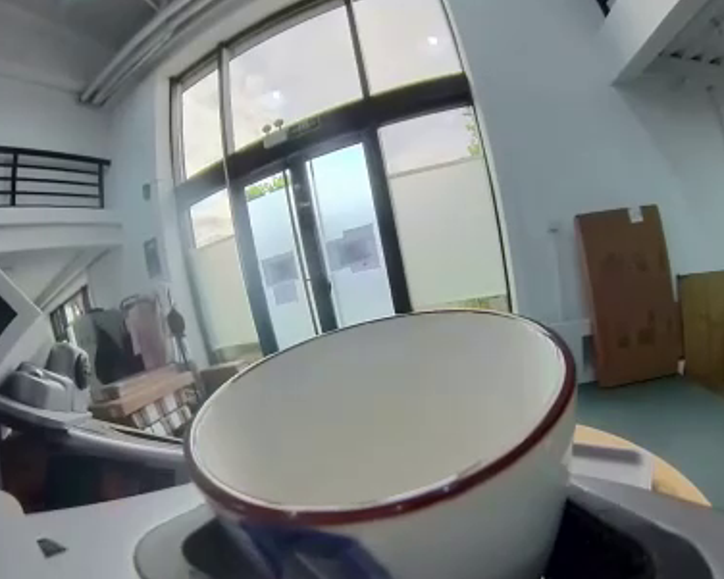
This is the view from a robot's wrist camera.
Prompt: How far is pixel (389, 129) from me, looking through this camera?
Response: approx. 8.5 ft

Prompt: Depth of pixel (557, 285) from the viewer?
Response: approx. 6.3 ft

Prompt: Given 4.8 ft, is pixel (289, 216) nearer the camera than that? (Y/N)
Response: N

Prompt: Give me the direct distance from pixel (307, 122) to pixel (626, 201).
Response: approx. 9.6 ft

